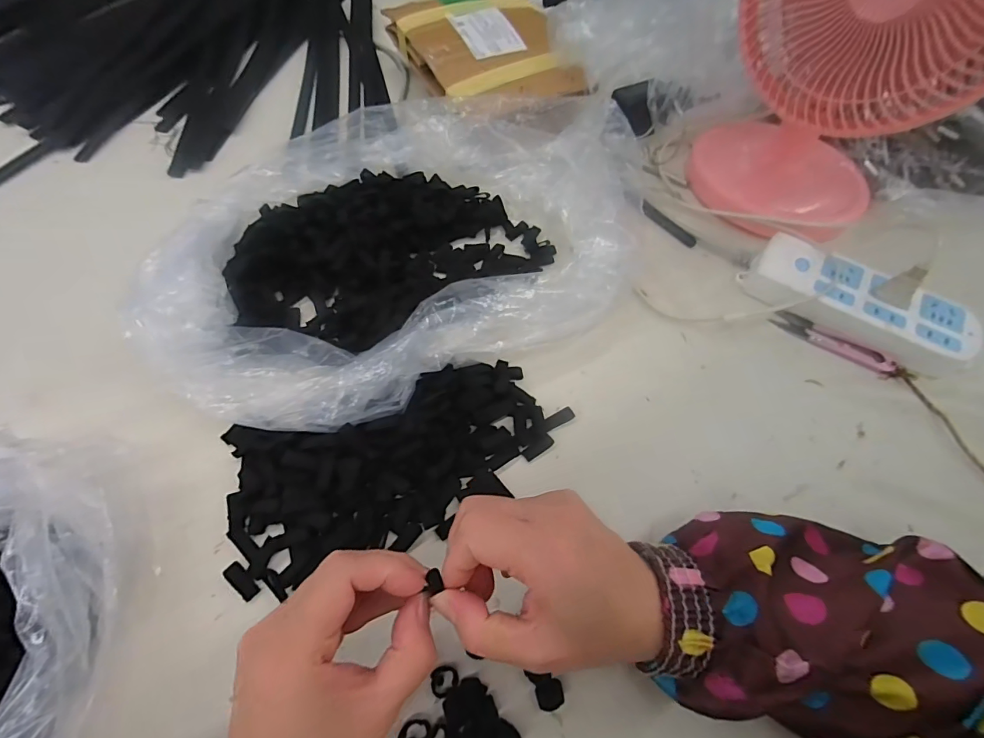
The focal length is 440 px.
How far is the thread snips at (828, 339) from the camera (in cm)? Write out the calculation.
Endpoints: (773, 314), (900, 373)
Real size ≈ 12.7 cm
Size in pixels = √((900 - 773)² + (373 - 314)²) = 140 px
Depth = focal length × real size / size in pixels = 440 × 12.7 / 140 = 39.9 cm
